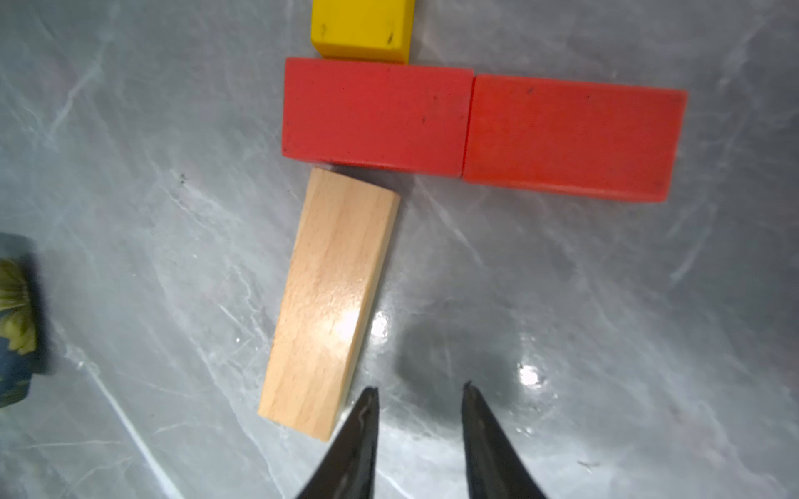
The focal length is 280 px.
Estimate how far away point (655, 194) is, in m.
0.081
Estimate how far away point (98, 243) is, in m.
0.121
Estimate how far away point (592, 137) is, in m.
0.082
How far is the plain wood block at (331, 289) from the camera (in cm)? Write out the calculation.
True size ≈ 8.8 cm
Opposite edges: (299, 431), (357, 179)
Size in pixels = √((357 - 299)² + (431 - 179)²) = 259 px
Distance from the camera = focal length · true size / size in pixels = 280 · 8.8 / 259 = 9.5 cm
